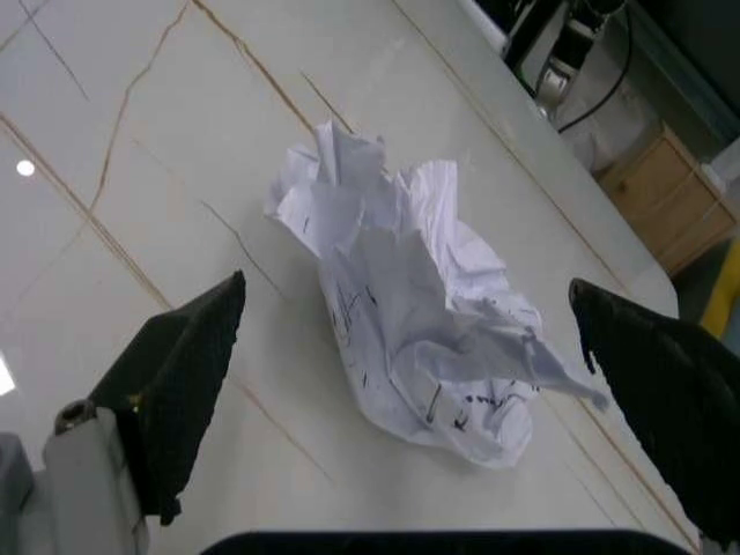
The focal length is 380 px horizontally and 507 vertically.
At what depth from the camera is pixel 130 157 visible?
0.438 feet

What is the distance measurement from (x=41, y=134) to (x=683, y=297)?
6.429 ft

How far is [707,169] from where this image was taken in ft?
4.753

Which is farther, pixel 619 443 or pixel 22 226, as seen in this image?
pixel 619 443

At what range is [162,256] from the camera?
123 millimetres

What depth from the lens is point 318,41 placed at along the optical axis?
0.255 m

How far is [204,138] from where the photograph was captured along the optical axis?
0.516 ft

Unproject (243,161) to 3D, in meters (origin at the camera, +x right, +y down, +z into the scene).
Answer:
(-0.055, -0.039, 0.164)

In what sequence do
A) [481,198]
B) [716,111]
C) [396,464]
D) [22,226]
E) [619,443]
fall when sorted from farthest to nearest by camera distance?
[716,111]
[481,198]
[619,443]
[396,464]
[22,226]

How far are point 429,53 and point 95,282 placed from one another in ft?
1.146

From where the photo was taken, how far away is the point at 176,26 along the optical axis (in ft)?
0.593

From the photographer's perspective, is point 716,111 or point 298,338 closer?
point 298,338

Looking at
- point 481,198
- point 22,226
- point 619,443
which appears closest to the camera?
point 22,226

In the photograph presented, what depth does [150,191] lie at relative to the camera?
0.132 meters

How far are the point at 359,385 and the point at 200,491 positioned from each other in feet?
0.186

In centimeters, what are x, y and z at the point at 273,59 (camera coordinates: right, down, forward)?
(-5.5, -9.5, 21.4)

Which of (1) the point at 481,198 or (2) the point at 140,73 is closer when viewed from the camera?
(2) the point at 140,73

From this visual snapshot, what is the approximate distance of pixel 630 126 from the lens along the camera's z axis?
1.723 m

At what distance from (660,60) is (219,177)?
1.962 m

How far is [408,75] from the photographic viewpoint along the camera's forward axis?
31.7 cm

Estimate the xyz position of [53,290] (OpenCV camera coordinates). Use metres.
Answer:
(-0.087, 0.003, 0.101)

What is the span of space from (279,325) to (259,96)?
0.103m

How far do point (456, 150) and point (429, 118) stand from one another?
0.029m
